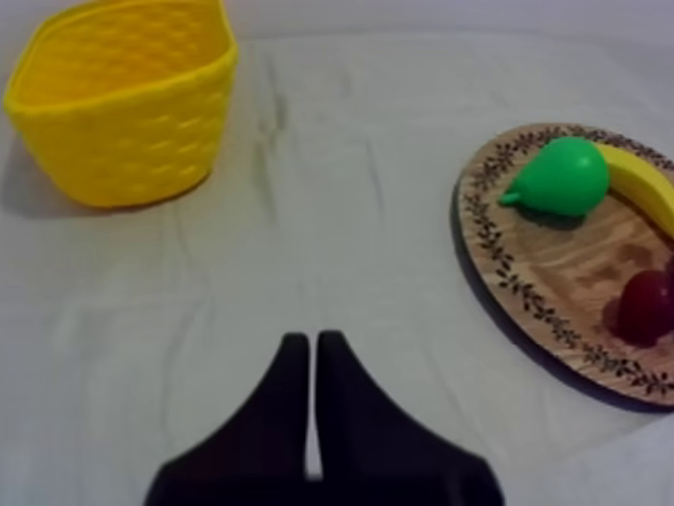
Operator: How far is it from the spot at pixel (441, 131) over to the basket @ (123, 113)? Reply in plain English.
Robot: Straight-line distance, the spot at pixel (441, 131) to the basket @ (123, 113): 12.2 inches.
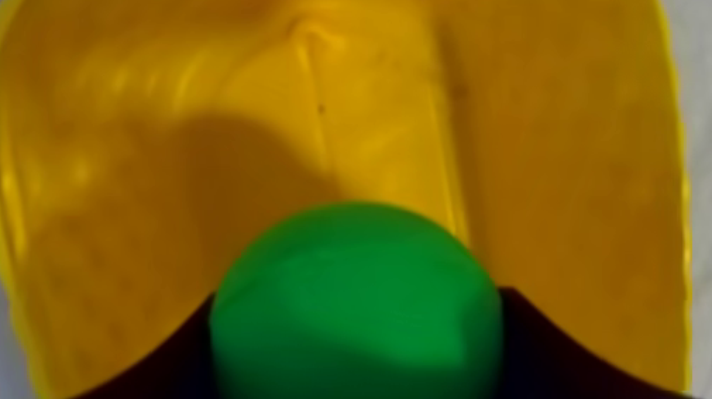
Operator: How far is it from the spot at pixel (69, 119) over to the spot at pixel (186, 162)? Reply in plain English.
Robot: Straight-line distance, the spot at pixel (69, 119) to the spot at pixel (186, 162): 2.6 inches.
